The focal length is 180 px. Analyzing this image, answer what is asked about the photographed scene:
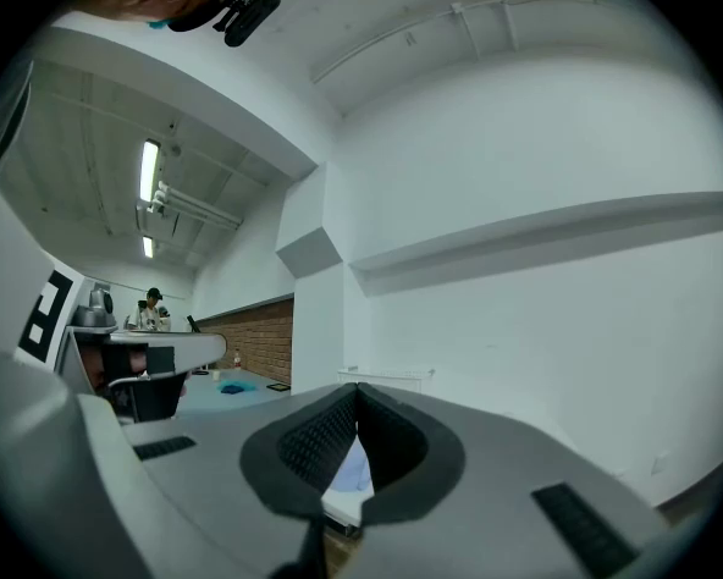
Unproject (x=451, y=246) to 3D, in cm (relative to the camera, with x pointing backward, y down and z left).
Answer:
(-76.1, -19.2, -39.4)

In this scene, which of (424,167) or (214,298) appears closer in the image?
(424,167)

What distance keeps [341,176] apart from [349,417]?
1259 millimetres

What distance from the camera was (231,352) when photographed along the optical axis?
6.499 ft

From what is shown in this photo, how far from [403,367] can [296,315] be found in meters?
0.658

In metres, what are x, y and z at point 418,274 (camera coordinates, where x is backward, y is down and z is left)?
(-0.874, -0.075, -0.274)

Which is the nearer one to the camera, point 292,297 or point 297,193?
point 297,193

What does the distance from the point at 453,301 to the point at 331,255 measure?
0.613 m

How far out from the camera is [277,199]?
1.800m

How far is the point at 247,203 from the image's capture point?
2452mm

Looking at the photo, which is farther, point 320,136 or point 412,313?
point 320,136

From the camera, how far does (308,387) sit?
33.75 inches

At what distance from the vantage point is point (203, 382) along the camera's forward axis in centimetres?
96.3

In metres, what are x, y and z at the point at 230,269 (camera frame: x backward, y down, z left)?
(-2.223, -0.290, 1.807)

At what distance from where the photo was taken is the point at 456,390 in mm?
658

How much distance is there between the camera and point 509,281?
0.638 metres

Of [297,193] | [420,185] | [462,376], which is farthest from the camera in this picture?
[297,193]

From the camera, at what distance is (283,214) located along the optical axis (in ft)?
3.643

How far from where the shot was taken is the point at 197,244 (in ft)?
10.663

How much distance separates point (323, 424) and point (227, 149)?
8.882 feet

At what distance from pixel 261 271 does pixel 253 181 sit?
145.0cm

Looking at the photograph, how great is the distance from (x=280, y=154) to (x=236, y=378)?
65.37 inches

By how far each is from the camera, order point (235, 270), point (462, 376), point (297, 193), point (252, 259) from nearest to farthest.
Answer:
point (462, 376), point (297, 193), point (252, 259), point (235, 270)
